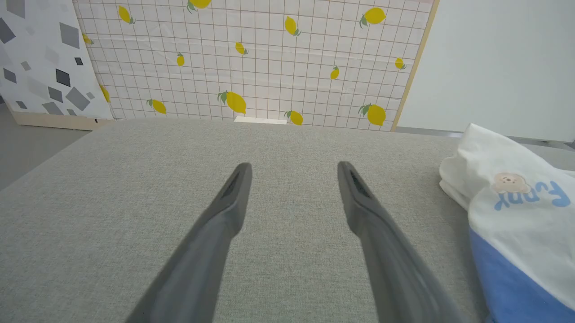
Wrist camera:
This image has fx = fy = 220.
**Question:** What's the straight distance from the spot at pixel (258, 267) over to the lemon-patterned panel located at (269, 58)?
**Answer:** 77.2 cm.

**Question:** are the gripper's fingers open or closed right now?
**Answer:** the gripper's fingers are open.

**Question:** Along the viewing direction, how far away is the spot at pixel (74, 134)?
**Answer:** 98.8 cm.

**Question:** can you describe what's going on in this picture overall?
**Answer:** two dark gripper fingers reach out over a plain greyish surface that's mostly bare. some crumpled fabric sits off to the right, and patterned and plain white panels stand along the back.

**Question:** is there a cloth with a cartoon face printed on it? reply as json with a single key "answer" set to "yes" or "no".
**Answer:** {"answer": "yes"}

**Question:** Tell me the distance from the camera to the lemon-patterned panel located at (269, 58).
**Answer:** 80.9 cm.

